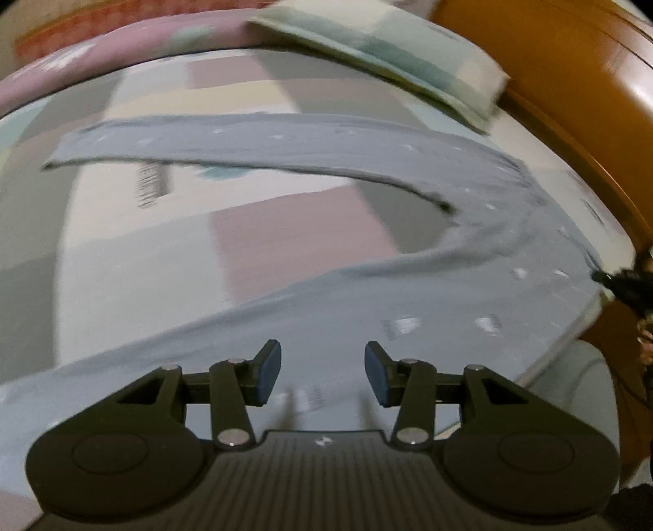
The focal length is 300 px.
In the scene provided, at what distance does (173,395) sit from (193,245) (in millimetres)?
207

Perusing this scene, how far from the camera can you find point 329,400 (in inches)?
7.97

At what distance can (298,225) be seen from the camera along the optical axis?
29.2 cm

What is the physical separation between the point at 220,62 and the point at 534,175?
0.743 m

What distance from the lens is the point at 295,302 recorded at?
24.3 cm

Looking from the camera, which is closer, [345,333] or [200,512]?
[200,512]

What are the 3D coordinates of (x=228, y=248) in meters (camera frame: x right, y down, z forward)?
(-0.087, -0.024, 0.262)

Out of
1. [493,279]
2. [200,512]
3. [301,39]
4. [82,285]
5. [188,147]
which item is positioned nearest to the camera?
[200,512]

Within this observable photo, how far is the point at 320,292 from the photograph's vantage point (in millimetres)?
252

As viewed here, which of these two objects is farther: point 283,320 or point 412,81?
point 412,81

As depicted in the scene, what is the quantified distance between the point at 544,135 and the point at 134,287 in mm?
988

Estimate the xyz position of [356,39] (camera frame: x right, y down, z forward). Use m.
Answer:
(0.075, -0.561, 0.560)

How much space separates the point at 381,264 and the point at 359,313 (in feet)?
0.196

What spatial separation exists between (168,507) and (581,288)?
49.5cm

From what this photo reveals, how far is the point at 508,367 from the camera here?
0.796 feet

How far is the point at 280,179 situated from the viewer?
0.329 meters

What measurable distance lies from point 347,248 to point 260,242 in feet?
0.267

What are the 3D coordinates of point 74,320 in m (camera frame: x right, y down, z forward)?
(-0.213, 0.038, 0.189)

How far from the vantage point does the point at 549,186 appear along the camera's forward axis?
0.478m

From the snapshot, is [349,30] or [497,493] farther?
[349,30]

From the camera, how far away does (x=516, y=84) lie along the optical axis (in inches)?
26.27

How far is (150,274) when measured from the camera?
0.230 metres

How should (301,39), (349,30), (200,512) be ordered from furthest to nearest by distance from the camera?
(301,39) → (349,30) → (200,512)
